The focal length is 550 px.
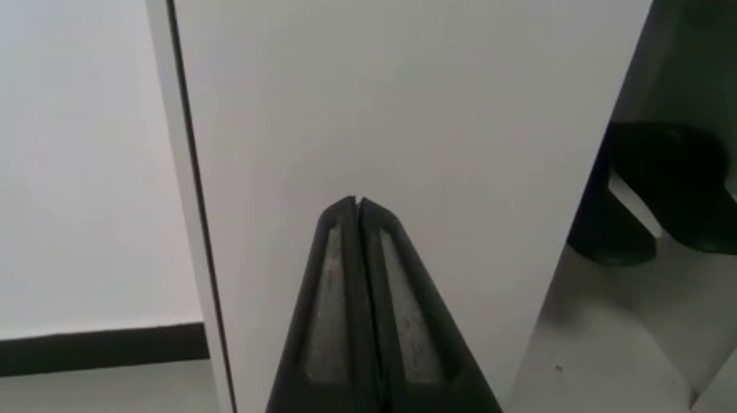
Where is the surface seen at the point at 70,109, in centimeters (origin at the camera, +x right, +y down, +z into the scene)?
(-28.1, -9.2, 49.1)

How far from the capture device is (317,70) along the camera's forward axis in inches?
9.65

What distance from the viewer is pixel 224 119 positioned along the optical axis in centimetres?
24.5

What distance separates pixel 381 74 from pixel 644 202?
1.134 feet

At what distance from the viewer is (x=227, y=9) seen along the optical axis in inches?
8.64

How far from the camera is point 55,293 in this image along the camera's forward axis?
23.64 inches

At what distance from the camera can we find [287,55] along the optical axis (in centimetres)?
23.8

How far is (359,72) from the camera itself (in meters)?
0.251

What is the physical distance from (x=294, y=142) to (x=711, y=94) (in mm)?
453

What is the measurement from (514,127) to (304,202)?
0.379 ft

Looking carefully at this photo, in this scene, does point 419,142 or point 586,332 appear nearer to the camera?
point 419,142

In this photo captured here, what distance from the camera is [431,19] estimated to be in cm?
24.7

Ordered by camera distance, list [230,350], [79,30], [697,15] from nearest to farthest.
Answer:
[230,350], [79,30], [697,15]

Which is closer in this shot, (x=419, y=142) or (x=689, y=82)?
(x=419, y=142)

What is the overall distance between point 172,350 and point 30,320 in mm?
174

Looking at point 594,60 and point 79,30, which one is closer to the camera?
point 594,60

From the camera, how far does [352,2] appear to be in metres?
0.233

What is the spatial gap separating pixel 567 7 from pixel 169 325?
57.5cm

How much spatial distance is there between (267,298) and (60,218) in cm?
36.0

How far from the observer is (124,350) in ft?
2.153

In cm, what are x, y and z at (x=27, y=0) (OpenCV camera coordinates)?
(-28.5, -17.3, 43.6)

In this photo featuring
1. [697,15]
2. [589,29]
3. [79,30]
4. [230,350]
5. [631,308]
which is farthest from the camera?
[631,308]

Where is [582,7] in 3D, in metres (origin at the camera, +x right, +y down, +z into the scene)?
(0.097, -0.091, 0.264)
